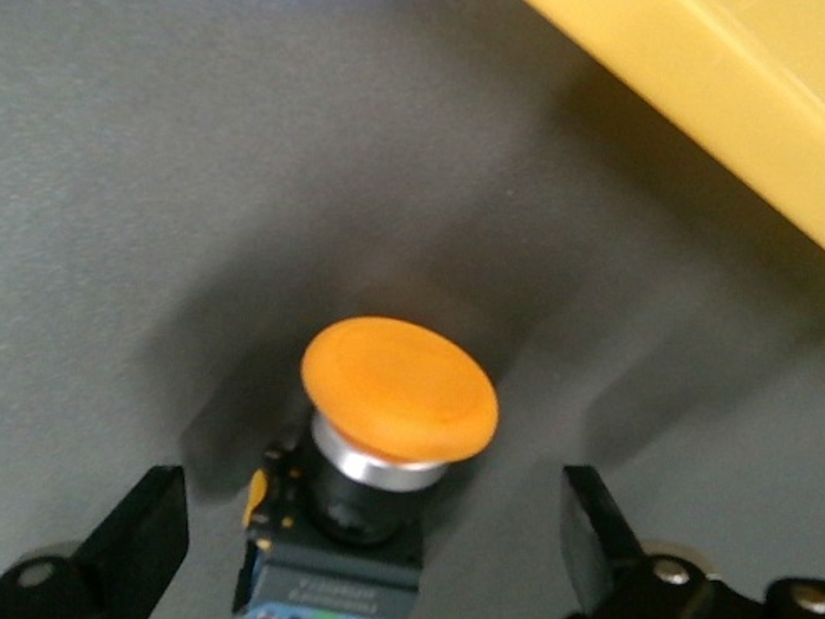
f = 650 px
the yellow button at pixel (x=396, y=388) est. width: 4cm
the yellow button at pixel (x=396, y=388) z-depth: 12cm
